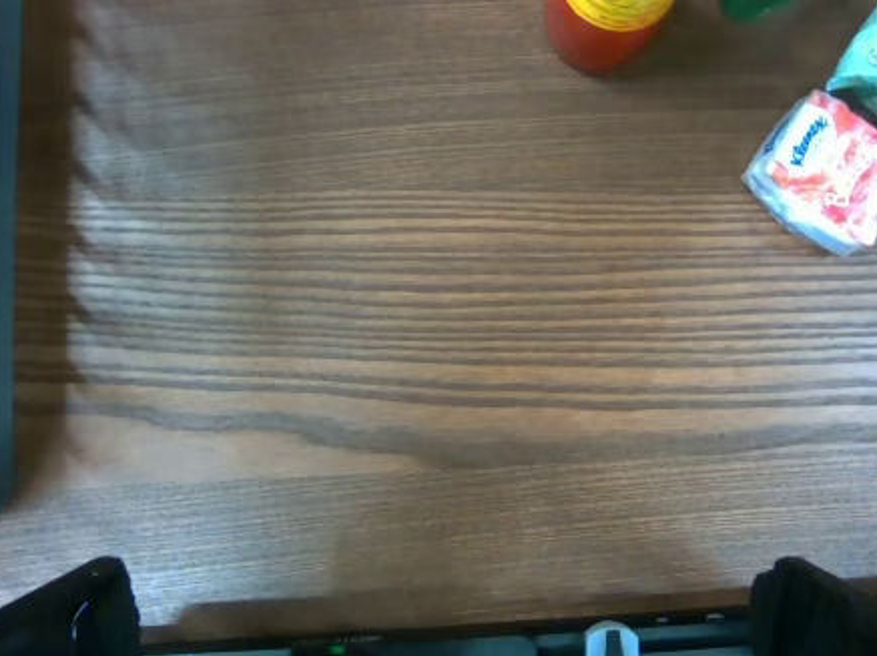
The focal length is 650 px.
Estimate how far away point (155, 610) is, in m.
0.34
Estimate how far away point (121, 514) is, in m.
0.34
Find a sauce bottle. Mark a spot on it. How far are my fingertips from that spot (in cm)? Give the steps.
Where the fingertips would meet: at (448, 593), depth ≈ 9.5 cm
Sauce bottle: at (601, 29), depth ≈ 30.4 cm
Ahead = object depth - fingertip depth = 30.4 - 9.5 = 20.9 cm
Right of the fingertips ≈ 6.9 cm
Down from the fingertips ≈ -19.0 cm
Total distance = √(ahead² + right² + down²) = √(20.9² + 6.9² + (-19.0)²) = 29.1 cm
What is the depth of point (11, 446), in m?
0.34
